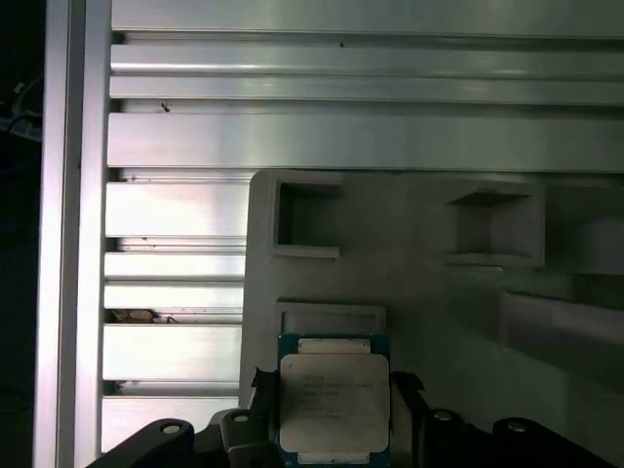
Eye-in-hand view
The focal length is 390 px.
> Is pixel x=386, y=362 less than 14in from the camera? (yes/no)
Yes.
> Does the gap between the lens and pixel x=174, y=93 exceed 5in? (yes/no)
Yes.
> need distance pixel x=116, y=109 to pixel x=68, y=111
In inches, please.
Roughly 1.0in.
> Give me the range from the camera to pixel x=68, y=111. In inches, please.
It's 8.6in away.
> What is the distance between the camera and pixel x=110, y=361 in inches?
Depth: 8.4in.
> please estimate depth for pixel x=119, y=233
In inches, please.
It's about 8.5in away.
